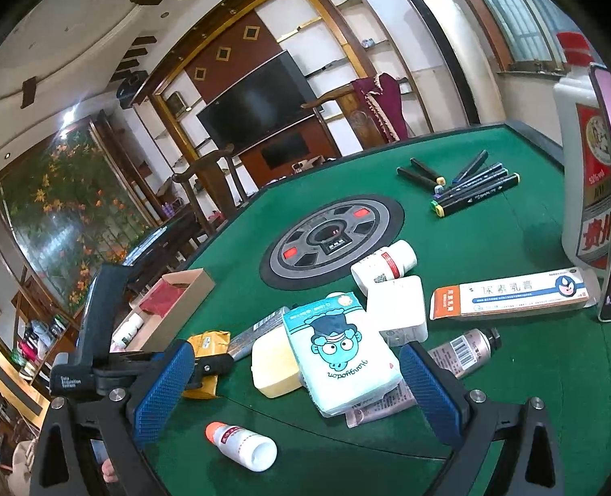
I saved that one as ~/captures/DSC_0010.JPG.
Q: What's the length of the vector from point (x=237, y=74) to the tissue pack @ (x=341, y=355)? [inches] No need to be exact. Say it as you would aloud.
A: one hundred seven inches
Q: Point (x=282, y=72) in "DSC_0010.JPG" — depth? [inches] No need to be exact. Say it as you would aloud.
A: seventy-two inches
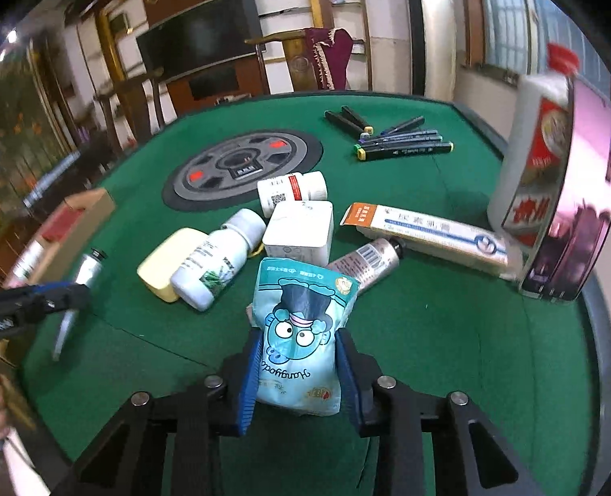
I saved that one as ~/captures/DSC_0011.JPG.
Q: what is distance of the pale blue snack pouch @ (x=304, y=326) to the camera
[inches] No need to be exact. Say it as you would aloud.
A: four inches
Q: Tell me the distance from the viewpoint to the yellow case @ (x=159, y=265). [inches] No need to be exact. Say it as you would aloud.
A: seven inches
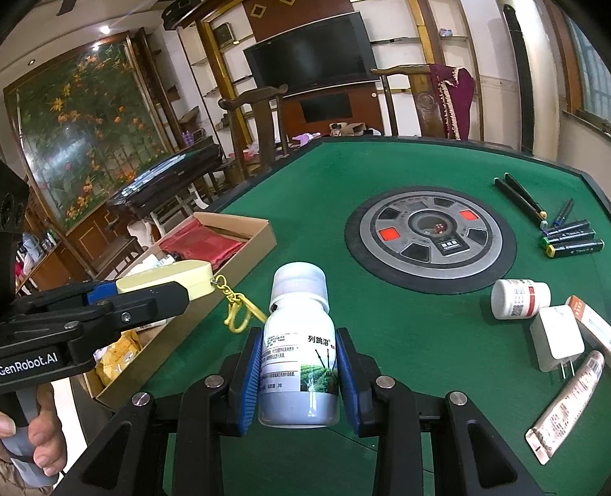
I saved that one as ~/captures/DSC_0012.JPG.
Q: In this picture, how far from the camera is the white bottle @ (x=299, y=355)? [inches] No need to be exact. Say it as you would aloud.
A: four inches
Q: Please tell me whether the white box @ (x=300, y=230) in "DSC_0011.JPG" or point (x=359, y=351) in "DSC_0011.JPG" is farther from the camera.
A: the white box @ (x=300, y=230) in "DSC_0011.JPG"
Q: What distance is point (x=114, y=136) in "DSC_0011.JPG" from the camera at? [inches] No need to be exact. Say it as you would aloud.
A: twenty-four inches
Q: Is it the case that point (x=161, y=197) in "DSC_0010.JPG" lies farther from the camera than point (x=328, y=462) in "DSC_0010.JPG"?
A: yep
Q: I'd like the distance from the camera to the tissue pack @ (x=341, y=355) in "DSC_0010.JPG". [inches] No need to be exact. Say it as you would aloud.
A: five inches
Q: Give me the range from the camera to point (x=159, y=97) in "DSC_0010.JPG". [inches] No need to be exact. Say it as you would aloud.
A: ninety-one inches
